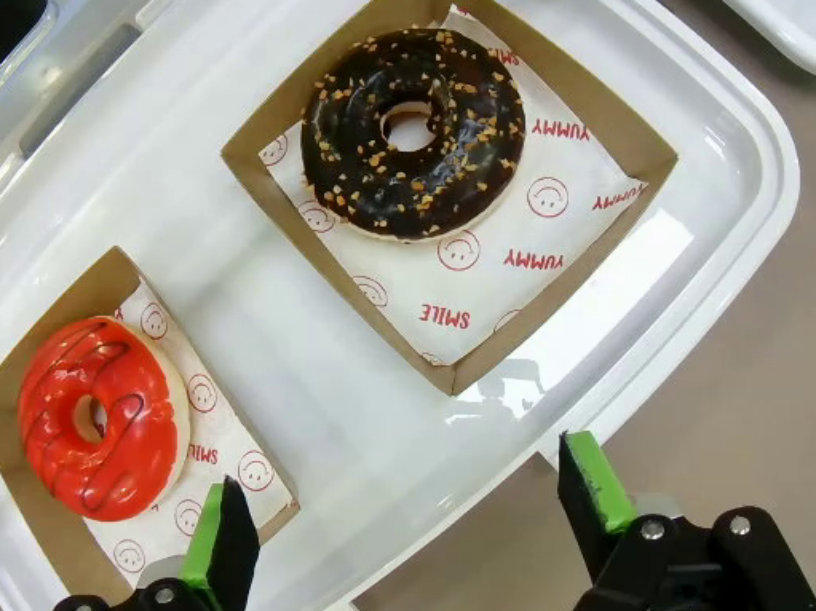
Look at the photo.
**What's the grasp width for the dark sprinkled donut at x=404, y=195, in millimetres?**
Somewhere near 91 mm.

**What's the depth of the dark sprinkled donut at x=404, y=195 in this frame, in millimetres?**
It's 218 mm away.

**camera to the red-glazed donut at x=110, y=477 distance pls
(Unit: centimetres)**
23.5 cm, roughly.

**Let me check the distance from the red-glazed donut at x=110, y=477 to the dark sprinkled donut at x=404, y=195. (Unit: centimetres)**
roughly 17.6 cm

